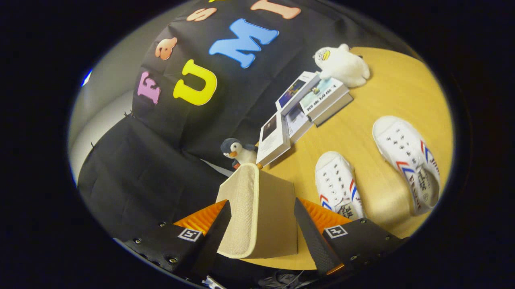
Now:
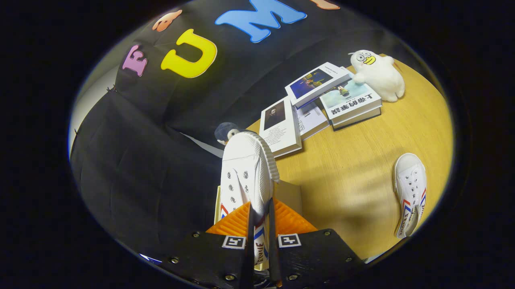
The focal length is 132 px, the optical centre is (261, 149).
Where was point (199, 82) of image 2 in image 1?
[207, 109]
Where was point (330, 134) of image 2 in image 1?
[314, 131]
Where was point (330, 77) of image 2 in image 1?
[305, 82]
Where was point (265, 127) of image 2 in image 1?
[263, 139]
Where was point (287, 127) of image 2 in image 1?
[277, 133]
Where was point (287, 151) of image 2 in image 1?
[279, 153]
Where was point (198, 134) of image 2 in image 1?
[215, 159]
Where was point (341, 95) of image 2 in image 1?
[314, 94]
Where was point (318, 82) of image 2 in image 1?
[296, 90]
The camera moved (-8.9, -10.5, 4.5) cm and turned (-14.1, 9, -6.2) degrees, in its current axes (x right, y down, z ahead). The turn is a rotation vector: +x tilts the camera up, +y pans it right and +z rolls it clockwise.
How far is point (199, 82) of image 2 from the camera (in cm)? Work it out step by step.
Match in image 1: (207, 109)
Lens distortion: too large to triangulate
Estimated depth ≈ 62.0 cm
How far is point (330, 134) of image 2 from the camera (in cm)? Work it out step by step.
Match in image 1: (314, 131)
Lens distortion: too large to triangulate
Estimated depth ≈ 37.5 cm
